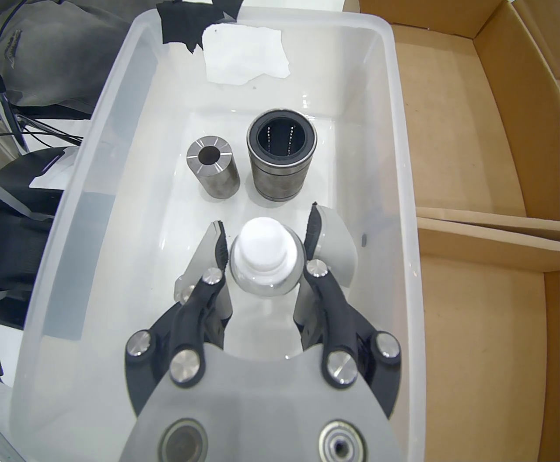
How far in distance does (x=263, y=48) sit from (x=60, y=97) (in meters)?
0.425

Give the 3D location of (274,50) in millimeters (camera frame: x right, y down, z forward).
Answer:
(2, -147, 173)

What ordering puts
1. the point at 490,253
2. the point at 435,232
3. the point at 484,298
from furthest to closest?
the point at 484,298, the point at 490,253, the point at 435,232

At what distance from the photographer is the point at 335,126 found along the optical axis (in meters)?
0.234

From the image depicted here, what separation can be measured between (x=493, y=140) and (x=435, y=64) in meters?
0.126

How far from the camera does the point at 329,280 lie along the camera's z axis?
0.084 metres

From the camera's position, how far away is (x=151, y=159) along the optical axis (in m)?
0.201

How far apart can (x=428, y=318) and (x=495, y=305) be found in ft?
0.246

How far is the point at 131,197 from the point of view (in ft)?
0.563

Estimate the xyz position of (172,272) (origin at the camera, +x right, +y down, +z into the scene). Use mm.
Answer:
(-95, 47, 198)

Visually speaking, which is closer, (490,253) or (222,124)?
(490,253)

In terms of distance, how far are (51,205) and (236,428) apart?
0.691 meters

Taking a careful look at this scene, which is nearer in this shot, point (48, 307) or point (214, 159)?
point (48, 307)

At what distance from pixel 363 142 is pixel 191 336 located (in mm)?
174

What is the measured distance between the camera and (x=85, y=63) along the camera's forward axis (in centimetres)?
33.9

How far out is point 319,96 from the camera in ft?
0.701

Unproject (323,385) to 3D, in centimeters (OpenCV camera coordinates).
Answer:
(1.4, 4.3, 5.4)

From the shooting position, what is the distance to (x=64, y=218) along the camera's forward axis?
4.34 inches

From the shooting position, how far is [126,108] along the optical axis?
0.485ft

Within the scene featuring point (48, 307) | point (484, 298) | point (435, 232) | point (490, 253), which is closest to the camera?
point (48, 307)

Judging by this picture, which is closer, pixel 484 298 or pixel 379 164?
pixel 379 164

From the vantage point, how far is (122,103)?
141 millimetres

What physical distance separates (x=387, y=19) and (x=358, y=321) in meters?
0.403
